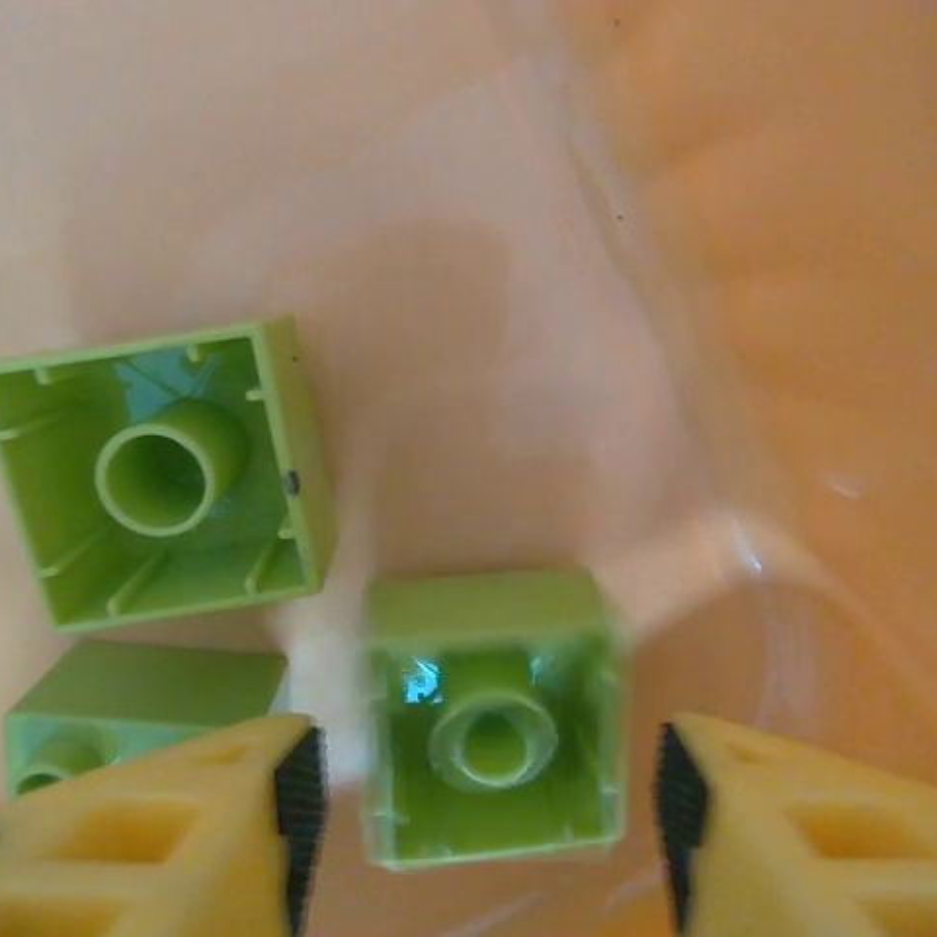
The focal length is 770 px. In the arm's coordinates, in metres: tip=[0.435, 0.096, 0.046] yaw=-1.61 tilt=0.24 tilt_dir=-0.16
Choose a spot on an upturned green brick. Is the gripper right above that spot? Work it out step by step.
Upturned green brick: pixel (490, 742)
Spot straight below the gripper: (489, 725)
Offset right in the picture ~ 0.000 m
Offset up in the picture ~ -0.005 m
Picture right, in the arm's axes = (cos(yaw), sin(yaw)) = (cos(-1.61), sin(-1.61)) = (-0.039, -0.999)
Picture up, in the arm's axes = (-sin(yaw), cos(yaw)) = (0.999, -0.039)
Move = offset right * picture right + offset up * picture up = 0.000 * (-0.039, -0.999) + (-0.005) * (0.999, -0.039) = (-0.005, 0.000) m
Goal = tip + move = (0.435, 0.096) + (-0.005, 0.000) = (0.430, 0.096) m
Length of the move = sqrt((-0.005)**2 + 0.000**2) = 0.005 m
Lined up (within 0.02 m)? 0.005 < 0.02, so yes
